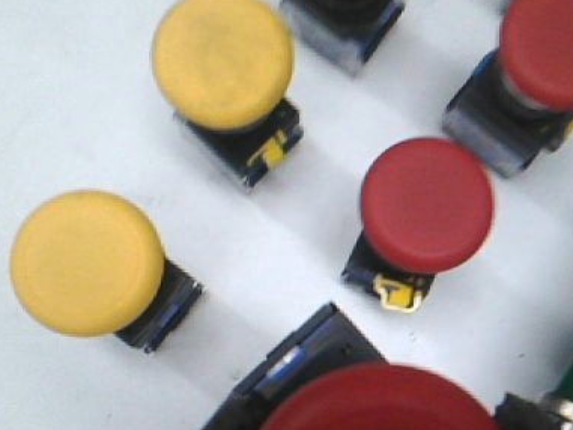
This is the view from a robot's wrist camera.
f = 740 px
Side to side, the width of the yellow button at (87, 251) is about 3.8 cm.
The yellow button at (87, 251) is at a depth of 19.3 cm.
